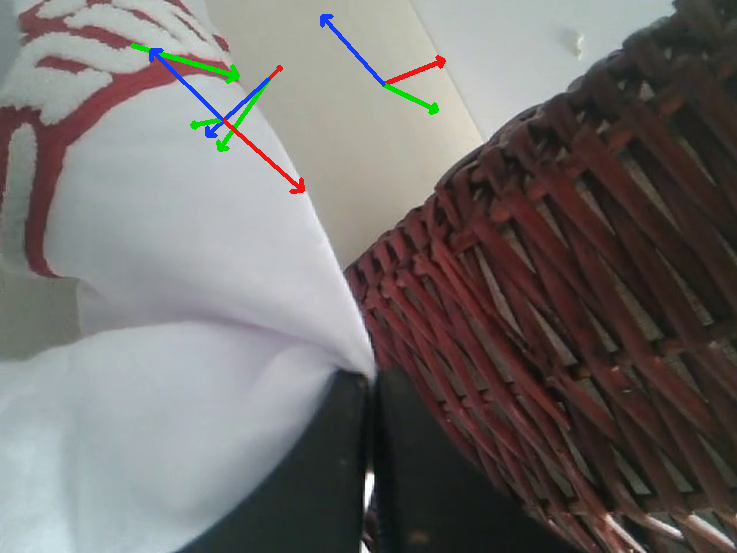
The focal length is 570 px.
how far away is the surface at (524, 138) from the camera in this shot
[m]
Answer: approximately 0.168 metres
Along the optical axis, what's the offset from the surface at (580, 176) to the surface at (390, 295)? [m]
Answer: approximately 0.067 metres
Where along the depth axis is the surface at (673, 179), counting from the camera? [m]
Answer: approximately 0.136 metres
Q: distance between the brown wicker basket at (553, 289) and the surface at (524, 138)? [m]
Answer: approximately 0.045 metres
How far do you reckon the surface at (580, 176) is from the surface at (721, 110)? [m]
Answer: approximately 0.035 metres
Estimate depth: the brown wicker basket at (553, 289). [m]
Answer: approximately 0.167 metres
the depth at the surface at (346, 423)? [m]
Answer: approximately 0.092 metres
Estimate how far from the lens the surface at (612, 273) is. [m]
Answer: approximately 0.154 metres
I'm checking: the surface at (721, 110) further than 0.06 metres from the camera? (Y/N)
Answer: Y
